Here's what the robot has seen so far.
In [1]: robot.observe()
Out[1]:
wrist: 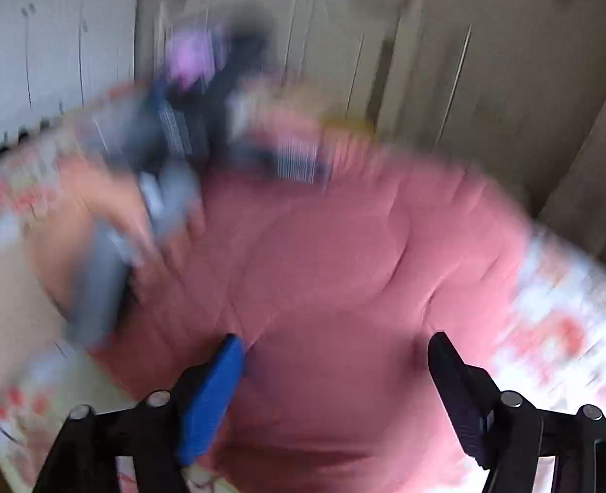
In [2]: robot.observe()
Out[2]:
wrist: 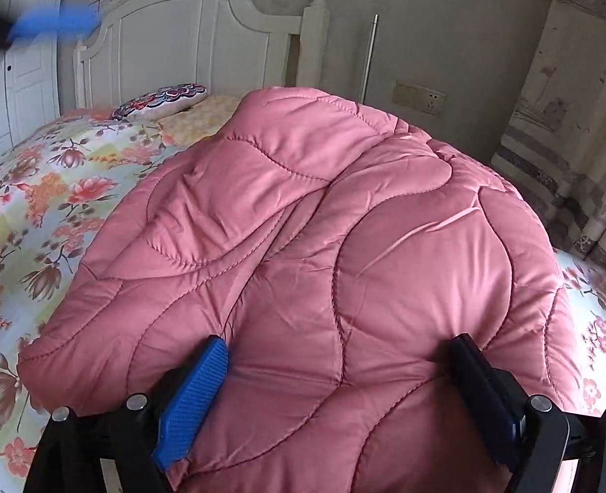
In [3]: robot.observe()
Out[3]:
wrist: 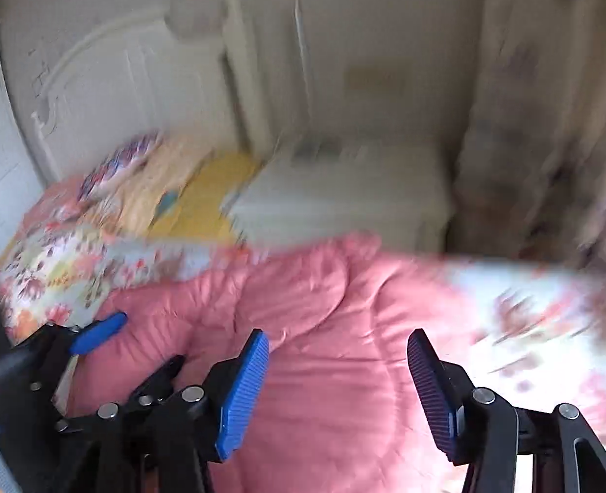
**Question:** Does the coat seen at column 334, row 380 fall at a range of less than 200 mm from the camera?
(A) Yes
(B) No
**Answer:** A

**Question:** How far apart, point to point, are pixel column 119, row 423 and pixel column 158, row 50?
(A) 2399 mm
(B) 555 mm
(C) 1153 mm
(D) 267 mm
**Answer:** C

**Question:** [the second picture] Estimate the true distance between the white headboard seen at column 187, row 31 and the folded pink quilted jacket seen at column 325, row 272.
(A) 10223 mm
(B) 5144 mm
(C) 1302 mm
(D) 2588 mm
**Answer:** C

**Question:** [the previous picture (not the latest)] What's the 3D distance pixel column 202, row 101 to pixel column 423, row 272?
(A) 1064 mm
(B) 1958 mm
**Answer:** A

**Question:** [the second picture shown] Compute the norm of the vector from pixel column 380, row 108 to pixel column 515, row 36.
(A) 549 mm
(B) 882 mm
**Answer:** A

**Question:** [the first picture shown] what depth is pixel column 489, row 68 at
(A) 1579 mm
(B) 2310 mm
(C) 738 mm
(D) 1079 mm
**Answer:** C

